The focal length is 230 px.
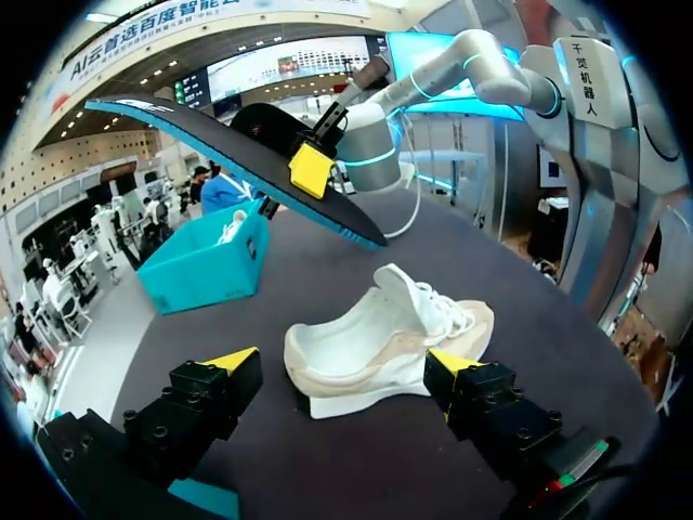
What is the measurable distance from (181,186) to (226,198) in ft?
21.223

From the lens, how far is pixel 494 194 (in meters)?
1.624

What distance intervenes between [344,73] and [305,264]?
6.765 meters

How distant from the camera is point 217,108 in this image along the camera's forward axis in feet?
15.298

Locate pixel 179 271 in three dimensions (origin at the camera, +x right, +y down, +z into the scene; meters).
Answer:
(-0.371, 0.013, 0.419)

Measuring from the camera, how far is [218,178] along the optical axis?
3.972ft

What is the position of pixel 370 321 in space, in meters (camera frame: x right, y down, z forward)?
(0.032, 0.068, 0.271)

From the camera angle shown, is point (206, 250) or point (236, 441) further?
point (206, 250)

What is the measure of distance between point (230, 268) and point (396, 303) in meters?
0.367

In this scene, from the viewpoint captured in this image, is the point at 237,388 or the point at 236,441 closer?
the point at 237,388

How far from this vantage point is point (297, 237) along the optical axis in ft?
2.384

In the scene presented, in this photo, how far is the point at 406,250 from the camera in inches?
21.90

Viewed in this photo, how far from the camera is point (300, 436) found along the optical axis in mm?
221

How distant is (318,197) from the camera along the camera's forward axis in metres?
0.129

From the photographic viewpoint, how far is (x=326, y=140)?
19.1 cm

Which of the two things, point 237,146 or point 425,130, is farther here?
point 425,130

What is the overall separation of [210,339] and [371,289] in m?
0.341
